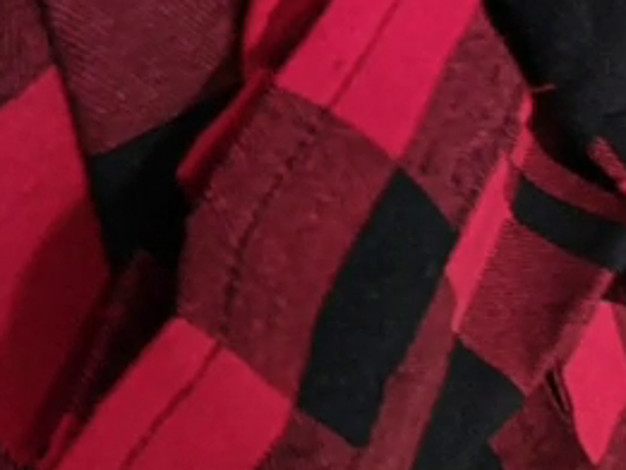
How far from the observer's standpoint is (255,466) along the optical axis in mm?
102

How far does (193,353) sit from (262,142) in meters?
0.029

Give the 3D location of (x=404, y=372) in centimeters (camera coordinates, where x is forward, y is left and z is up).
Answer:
(12.3, -1.4, -2.1)

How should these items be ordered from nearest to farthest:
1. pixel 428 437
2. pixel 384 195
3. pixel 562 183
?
pixel 384 195 < pixel 428 437 < pixel 562 183

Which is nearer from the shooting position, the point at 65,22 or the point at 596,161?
the point at 65,22

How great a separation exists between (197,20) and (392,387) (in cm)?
6.0

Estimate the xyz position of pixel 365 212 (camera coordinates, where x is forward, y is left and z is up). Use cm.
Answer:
(11.5, -0.7, 0.3)

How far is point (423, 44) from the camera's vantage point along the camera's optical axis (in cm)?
12.2

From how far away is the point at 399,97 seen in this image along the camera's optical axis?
119 millimetres

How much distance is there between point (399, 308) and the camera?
0.393 feet

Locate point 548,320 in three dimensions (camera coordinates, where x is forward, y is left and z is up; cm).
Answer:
(15.9, -4.7, -1.7)

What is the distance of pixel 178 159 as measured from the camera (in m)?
0.108

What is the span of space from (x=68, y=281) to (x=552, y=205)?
9.9cm

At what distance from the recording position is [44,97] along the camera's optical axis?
9.3cm

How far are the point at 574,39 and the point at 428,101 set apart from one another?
3.9cm

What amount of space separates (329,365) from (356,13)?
4.9 centimetres

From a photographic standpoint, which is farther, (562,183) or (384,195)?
(562,183)

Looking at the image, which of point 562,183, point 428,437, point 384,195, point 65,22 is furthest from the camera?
point 562,183

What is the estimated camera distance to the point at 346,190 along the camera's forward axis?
11.2 centimetres

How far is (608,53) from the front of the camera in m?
0.147

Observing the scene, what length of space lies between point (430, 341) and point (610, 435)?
0.393ft

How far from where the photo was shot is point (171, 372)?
92 millimetres
